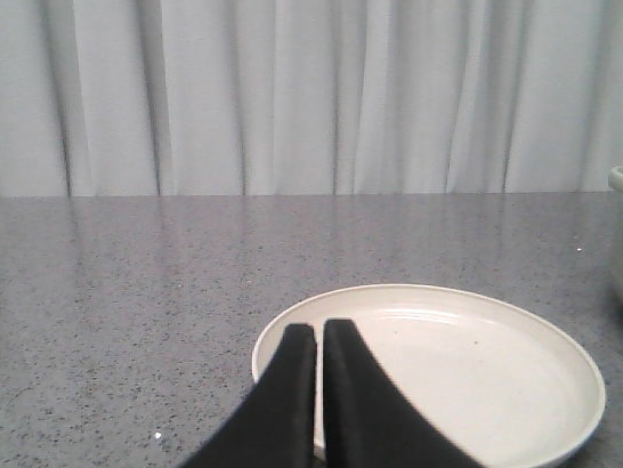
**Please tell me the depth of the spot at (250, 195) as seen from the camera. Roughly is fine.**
79cm

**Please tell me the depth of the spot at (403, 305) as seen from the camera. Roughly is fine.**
42cm

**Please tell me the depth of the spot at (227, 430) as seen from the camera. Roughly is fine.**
8cm

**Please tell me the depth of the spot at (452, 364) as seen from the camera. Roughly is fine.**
36cm

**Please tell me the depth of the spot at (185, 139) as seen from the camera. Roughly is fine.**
76cm

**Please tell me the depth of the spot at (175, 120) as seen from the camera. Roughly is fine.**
75cm

